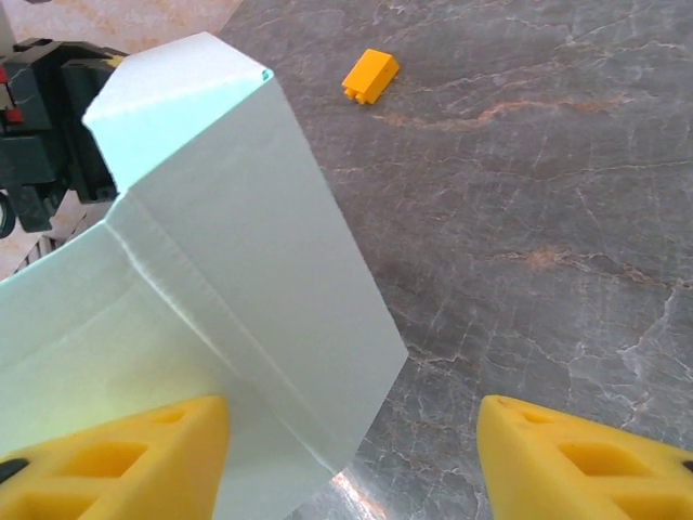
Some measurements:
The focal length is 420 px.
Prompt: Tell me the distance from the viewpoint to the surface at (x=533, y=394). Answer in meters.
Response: 0.214

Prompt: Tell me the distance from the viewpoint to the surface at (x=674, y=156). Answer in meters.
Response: 0.218

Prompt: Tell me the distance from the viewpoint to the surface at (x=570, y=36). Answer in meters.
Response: 0.276

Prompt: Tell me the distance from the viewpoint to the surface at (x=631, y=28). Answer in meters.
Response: 0.255

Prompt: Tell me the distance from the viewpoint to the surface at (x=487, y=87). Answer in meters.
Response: 0.298

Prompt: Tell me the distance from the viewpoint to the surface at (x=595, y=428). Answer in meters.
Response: 0.074

